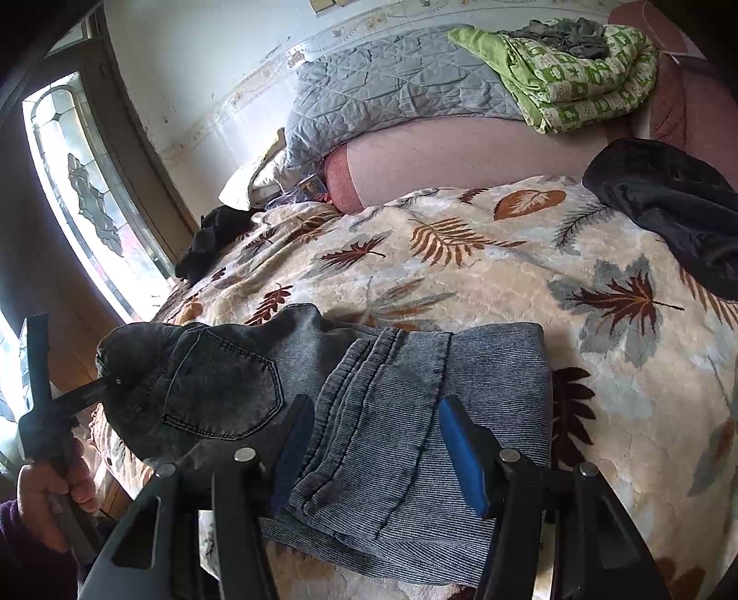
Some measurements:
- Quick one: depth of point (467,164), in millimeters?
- 522 millimeters
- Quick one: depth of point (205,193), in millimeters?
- 1089 millimeters
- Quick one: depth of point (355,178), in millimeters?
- 629 millimeters
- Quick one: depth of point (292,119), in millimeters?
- 579 millimeters
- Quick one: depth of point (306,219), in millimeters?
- 681 millimeters
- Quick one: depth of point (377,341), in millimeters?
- 242 millimeters
